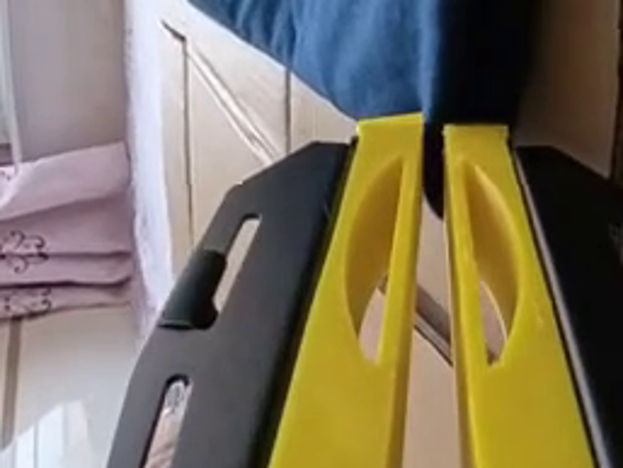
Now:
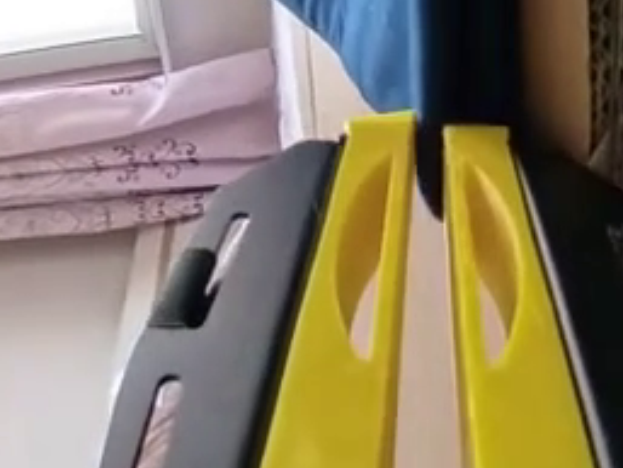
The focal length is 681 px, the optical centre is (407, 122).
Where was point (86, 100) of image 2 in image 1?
out of view
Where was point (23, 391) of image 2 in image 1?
out of view
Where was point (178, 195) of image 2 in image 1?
[25, 289]
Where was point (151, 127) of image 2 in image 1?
out of view
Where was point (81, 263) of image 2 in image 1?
out of view
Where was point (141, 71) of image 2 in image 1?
out of view
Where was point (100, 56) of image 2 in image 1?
out of view
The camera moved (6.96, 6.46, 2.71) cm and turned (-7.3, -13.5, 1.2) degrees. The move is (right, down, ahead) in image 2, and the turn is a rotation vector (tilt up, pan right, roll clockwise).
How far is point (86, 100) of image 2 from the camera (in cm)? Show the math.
In image 1: out of view, so can't triangulate
Depth by eye: about 299.7 cm
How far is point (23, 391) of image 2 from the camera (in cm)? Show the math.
In image 1: out of view, so can't triangulate
Depth by eye: about 233.9 cm
